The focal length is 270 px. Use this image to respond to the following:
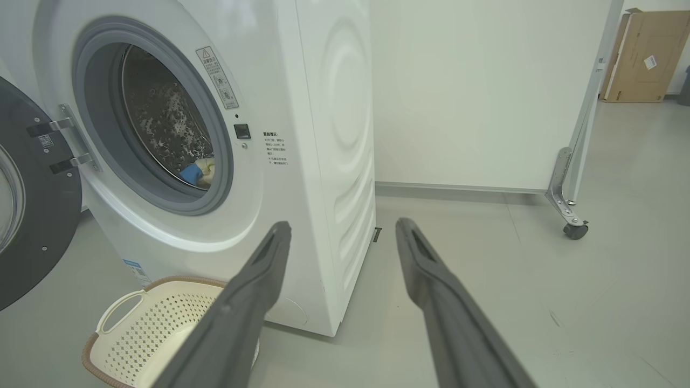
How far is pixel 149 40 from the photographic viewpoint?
14.10 inches

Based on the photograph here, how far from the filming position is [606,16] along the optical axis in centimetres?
65.5

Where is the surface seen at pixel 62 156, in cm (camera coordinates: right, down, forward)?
(-54.7, -7.1, 48.1)

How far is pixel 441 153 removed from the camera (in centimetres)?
94.5

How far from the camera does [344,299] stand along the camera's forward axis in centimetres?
60.7

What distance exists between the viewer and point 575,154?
0.848 metres

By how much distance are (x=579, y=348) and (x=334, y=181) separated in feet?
2.016

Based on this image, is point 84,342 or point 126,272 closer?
point 84,342

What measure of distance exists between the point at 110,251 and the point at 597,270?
1.541 m

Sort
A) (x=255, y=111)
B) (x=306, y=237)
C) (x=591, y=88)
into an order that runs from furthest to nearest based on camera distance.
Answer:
1. (x=591, y=88)
2. (x=306, y=237)
3. (x=255, y=111)

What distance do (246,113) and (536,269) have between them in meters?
0.816

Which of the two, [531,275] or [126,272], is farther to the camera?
[126,272]

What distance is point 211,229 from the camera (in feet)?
1.724

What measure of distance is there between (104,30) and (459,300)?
1.843 ft

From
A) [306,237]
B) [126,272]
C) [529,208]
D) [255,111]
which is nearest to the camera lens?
[255,111]

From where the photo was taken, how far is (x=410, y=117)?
910mm

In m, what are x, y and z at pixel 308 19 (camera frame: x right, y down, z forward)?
(-0.050, -0.229, 0.344)

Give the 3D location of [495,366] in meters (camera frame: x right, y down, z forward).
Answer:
(0.032, 0.038, 0.056)

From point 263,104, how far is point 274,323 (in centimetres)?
52.5

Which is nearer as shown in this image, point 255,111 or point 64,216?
point 255,111

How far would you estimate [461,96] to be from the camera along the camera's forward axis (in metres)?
0.835

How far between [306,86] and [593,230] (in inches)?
39.63

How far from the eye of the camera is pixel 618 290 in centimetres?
63.8
